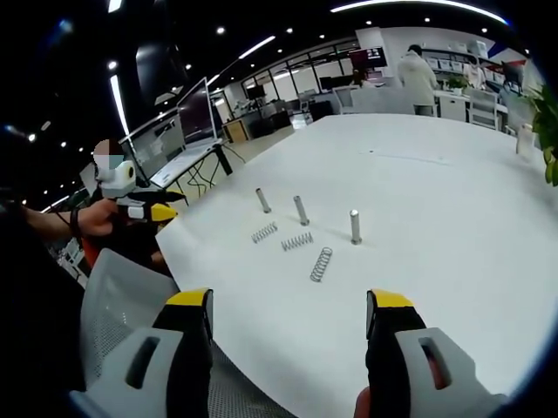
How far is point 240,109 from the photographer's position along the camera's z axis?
15.499 feet

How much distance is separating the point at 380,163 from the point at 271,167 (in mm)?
355

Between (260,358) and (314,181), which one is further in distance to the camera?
(314,181)

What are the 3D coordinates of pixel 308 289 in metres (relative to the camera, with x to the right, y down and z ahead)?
(0.029, 0.104, 0.232)

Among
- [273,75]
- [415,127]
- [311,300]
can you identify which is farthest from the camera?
[273,75]

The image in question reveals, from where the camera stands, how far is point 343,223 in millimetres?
309

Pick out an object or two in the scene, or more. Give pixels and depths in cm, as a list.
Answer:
- springs [321,262]: 26.0 cm

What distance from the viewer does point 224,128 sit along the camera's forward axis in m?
4.893

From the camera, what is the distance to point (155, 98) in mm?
3568

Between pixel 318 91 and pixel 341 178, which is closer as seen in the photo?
pixel 341 178

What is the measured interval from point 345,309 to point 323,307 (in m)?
0.028

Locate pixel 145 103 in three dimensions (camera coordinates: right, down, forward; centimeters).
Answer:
(-404.0, -313.6, 339.1)

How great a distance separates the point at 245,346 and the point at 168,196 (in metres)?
0.314

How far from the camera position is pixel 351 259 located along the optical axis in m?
0.248

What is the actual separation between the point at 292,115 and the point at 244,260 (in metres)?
5.597

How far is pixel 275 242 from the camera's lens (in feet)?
1.070

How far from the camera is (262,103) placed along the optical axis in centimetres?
480.7

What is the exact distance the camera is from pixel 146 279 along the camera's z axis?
26.7 centimetres
